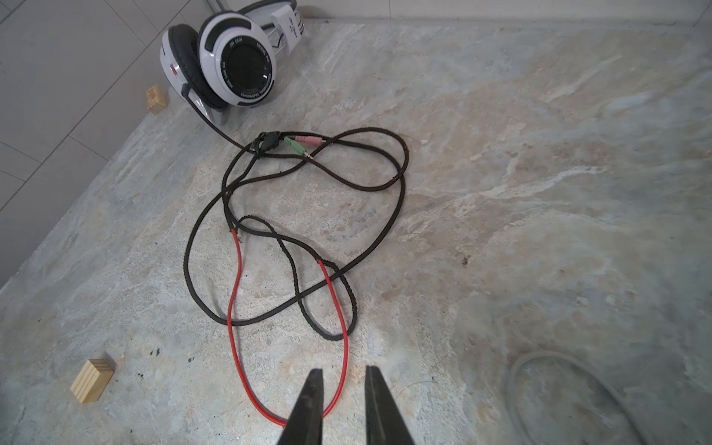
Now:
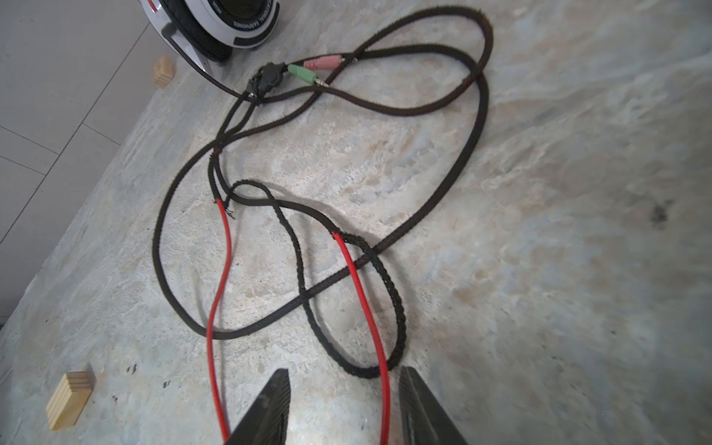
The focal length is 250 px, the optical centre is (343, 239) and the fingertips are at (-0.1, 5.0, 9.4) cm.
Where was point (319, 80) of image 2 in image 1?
[307, 153]
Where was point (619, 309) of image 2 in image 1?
[446, 302]
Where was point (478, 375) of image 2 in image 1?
[389, 334]
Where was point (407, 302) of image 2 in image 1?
[358, 300]
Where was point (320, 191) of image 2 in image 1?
[307, 230]
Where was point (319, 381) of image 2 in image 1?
[307, 345]
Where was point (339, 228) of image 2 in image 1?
[320, 257]
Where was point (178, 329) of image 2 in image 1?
[197, 321]
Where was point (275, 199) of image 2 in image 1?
[277, 233]
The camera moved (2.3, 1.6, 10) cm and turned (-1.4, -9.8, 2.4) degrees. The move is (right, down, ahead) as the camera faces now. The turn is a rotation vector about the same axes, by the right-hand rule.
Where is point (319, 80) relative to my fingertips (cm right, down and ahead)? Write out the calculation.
Match in image 1: (307, 153)
Lens distortion: small
Corrected for the turn = (307, 153) rotated by (1.4, 9.8, -2.4) degrees = (346, 148)
Disparity in y = 148 - 80 = 68 px
Pixels from centre = 148 - 239 = -91 px
Depth = (focal length · move down - pixels from centre · move ahead) / disparity = (250 · 1.6 - (-91) · 10) / 68 = (400 - (-910)) / 68 = 1310 / 68 = 19.3 cm
Right of the camera ≈ -1.8 cm
Down from the camera ≈ -11.5 cm
Offset = (right, down, depth) - fingertips = (-1.8, -11.5, 19.3) - (-0.1, 5.0, 9.4) = (-1.7, -16.5, 9.9) cm
Between the fingers? no
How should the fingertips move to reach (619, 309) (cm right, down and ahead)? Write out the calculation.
Match in image 1: (446, 302)
Lens distortion: small
Corrected for the turn = (446, 302) rotated by (1.4, 9.8, -2.4) degrees = (502, 295)
Disparity in x = 502 - 619 = -117 px
Pixels from centre = 502 - 343 = 159 px
Depth = (focal length · move right - pixels from centre · move ahead) / disparity = (250 · 2.3 - 159 · 10) / (-117) = (575 - 1590) / (-117) = -1015 / (-117) = 8.7 cm
Right of the camera ≈ 9.7 cm
Down from the camera ≈ 2.3 cm
Offset = (right, down, depth) - fingertips = (9.7, 2.3, 8.7) - (-0.1, 5.0, 9.4) = (9.8, -2.7, -0.7) cm
Between the fingers? no
